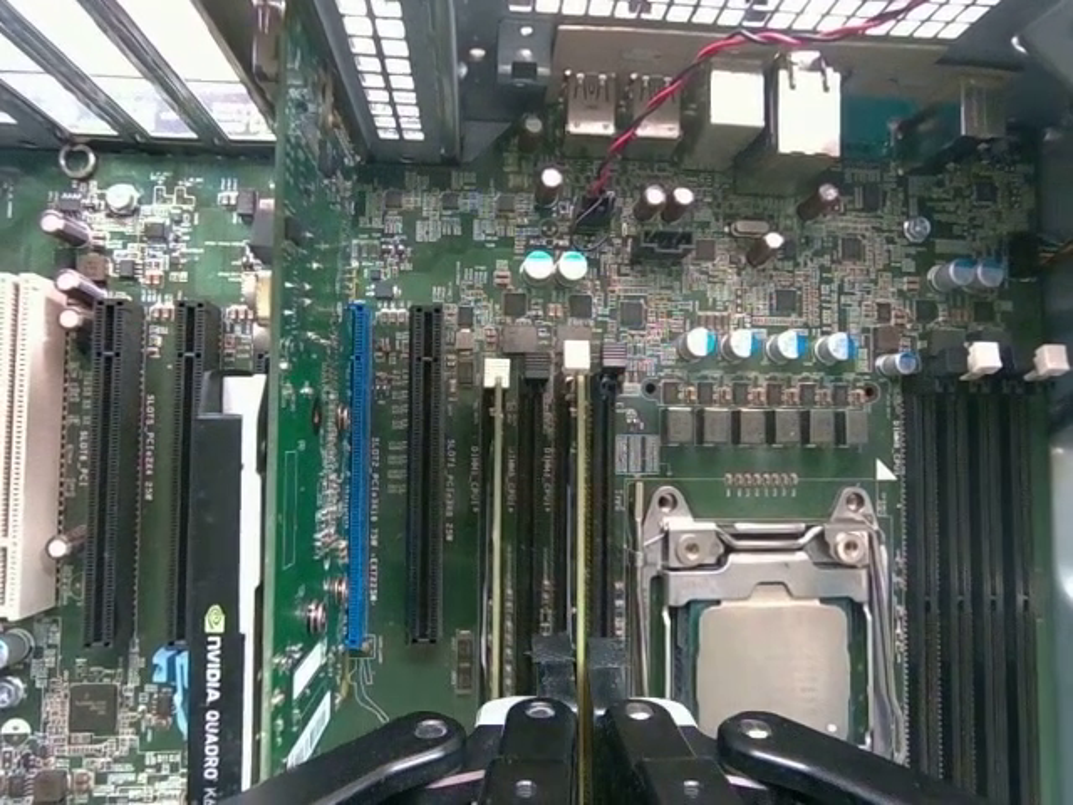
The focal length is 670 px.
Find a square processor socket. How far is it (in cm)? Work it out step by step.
Pixel: (763, 631)
Edge pixels: (696, 660), (850, 662)
Size in pixels = √((850 - 696)² + (662 - 660)²) = 154 px
Physical size ≈ 4.4 cm
Distance = focal length × physical size / size in pixels = 670 × 4.4 / 154 = 19.1 cm
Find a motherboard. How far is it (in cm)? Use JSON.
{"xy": [671, 269], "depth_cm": 19.3}
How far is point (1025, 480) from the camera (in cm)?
19.7
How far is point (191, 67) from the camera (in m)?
0.144
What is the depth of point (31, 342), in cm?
16.4
